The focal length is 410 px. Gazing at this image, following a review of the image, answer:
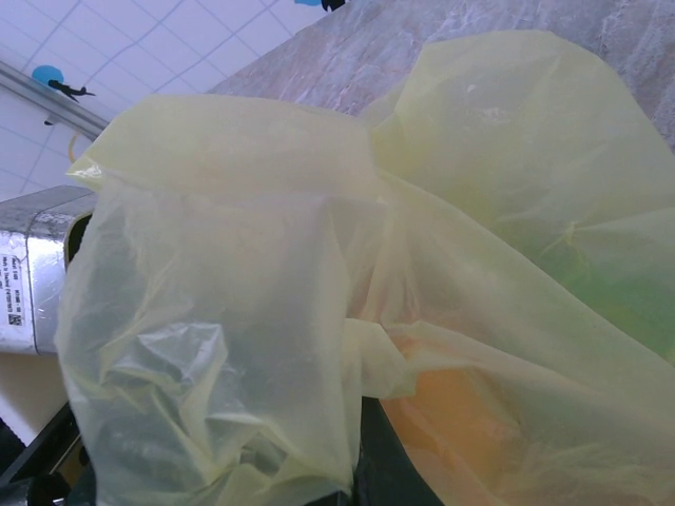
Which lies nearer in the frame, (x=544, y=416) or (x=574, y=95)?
(x=544, y=416)

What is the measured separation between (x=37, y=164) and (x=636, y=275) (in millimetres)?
893

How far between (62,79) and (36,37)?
3.42 inches

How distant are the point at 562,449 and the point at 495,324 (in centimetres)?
5.6

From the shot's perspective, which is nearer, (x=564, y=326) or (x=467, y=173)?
(x=564, y=326)

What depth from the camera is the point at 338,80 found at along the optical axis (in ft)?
1.375

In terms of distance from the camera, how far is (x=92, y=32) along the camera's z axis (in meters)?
0.601

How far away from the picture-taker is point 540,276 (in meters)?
0.189

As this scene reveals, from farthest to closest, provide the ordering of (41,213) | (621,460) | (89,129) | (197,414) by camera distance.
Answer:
1. (89,129)
2. (621,460)
3. (41,213)
4. (197,414)

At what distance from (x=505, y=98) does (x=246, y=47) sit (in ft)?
1.533

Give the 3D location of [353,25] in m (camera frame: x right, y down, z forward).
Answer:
(0.013, -0.245, 0.440)

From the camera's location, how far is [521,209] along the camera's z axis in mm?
222

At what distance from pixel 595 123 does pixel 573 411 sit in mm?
151

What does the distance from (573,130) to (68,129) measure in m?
0.871

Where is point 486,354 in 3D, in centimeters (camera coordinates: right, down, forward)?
(5.9, 4.1, 16.8)

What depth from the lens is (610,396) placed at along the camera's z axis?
16.2 centimetres

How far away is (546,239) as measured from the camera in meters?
0.211

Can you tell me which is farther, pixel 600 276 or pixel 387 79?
pixel 387 79

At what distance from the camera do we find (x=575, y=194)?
0.695 feet

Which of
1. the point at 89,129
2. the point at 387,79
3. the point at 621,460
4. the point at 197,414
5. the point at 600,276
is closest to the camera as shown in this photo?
the point at 197,414

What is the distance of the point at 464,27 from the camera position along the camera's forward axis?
33.0 centimetres

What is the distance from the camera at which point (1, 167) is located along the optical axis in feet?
2.279

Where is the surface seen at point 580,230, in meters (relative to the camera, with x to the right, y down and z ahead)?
(0.119, -0.012, 0.204)
